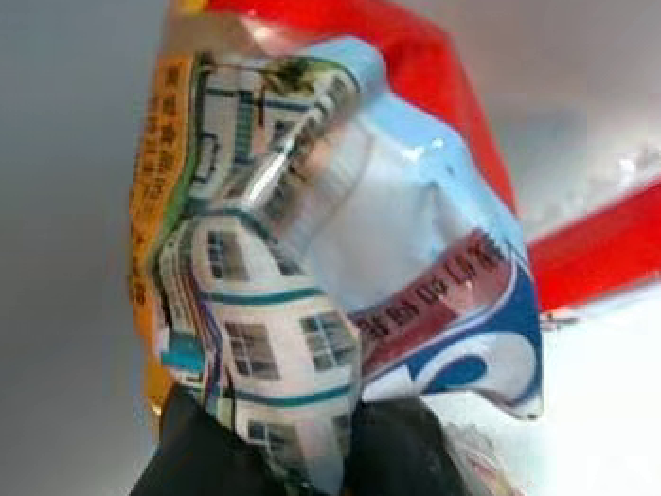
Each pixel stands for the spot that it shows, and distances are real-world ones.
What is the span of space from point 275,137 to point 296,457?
0.093 feet

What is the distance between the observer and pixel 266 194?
6.9cm

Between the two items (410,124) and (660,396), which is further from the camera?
(660,396)

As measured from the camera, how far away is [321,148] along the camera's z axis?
0.232ft

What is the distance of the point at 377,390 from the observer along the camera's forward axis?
2.83 inches

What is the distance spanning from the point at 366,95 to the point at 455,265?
0.058ft

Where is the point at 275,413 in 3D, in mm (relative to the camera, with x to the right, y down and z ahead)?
(-5, 15, 66)

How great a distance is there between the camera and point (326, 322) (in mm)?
68

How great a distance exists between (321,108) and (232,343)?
2.2 cm

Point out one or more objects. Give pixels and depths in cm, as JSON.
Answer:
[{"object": "crumpled snack packet", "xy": [328, 296], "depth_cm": 6.9}]

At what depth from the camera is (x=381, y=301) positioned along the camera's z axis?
7.2 centimetres

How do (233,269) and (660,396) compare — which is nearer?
(233,269)

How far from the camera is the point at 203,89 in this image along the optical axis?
0.07 metres

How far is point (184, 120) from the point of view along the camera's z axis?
72mm

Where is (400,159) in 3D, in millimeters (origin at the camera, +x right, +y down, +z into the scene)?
(6, -8, 71)

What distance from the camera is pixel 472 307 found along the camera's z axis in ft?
0.24
